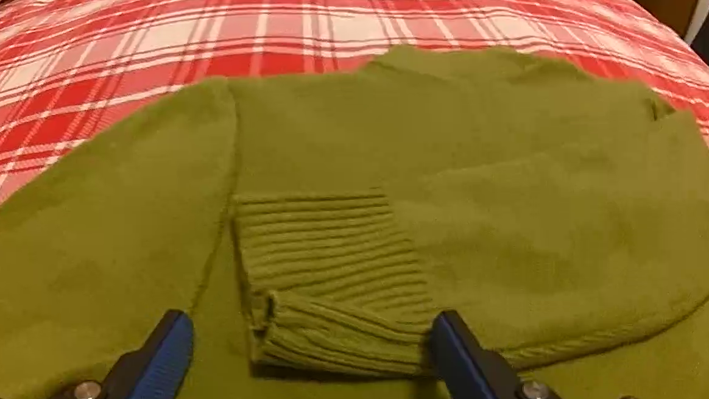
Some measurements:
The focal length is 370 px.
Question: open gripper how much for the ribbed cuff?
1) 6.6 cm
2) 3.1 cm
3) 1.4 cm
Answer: 1)

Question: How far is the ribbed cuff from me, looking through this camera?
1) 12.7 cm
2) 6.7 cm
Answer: 1)

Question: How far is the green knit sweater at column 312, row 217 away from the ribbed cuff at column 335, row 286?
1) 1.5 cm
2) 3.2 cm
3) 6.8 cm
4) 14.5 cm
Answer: 2)

